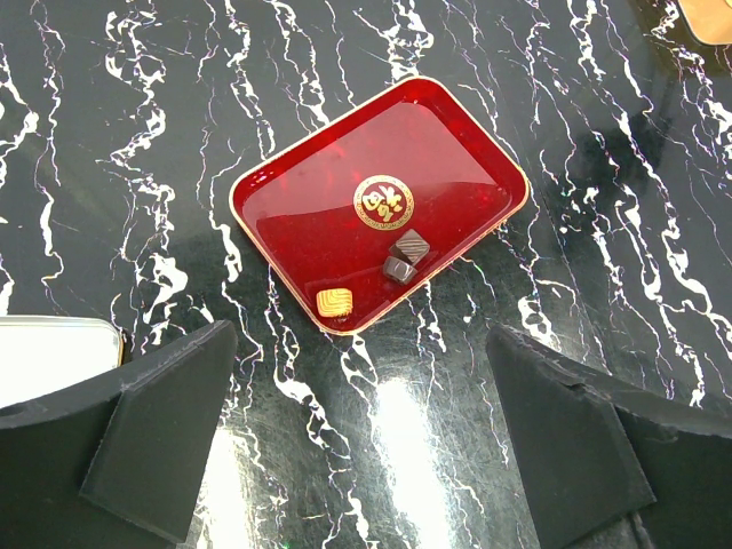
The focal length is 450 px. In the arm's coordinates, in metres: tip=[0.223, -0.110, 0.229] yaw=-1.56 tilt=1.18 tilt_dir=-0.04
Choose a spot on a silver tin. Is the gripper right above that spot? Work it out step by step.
Silver tin: pixel (47, 356)
Going straight down, the gripper lands at: (330, 387)
Gap right in the image: about -0.216 m
Gap up in the image: about 0.017 m
Image right, in the arm's axes = (cos(yaw), sin(yaw)) = (cos(-1.56), sin(-1.56)) = (0.011, -1.000)
Image up, in the arm's axes = (-sin(yaw), cos(yaw)) = (1.000, 0.011)
Move = gap right * image right + gap up * image up = -0.216 * (0.011, -1.000) + 0.017 * (1.000, 0.011) = (0.015, 0.216) m
Target = tip + move = (0.223, -0.110) + (0.015, 0.216) = (0.238, 0.106) m
Length of the move = sqrt(0.015^2 + 0.216^2) = 0.217 m
Lined up (within 0.02 m)? 0.217 >= 0.02, so no
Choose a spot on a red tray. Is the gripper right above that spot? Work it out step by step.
Red tray: pixel (299, 217)
Going straight down, the gripper lands at: (330, 387)
Gap right in the image: about -0.033 m
Gap up in the image: about 0.144 m
Image right, in the arm's axes = (cos(yaw), sin(yaw)) = (cos(-1.56), sin(-1.56)) = (0.011, -1.000)
Image up, in the arm's axes = (-sin(yaw), cos(yaw)) = (1.000, 0.011)
Move = gap right * image right + gap up * image up = -0.033 * (0.011, -1.000) + 0.144 * (1.000, 0.011) = (0.144, 0.035) m
Target = tip + move = (0.223, -0.110) + (0.144, 0.035) = (0.367, -0.075) m
Length of the move = sqrt(0.144^2 + 0.035^2) = 0.148 m
Lined up (within 0.02 m)? 0.148 >= 0.02, so no
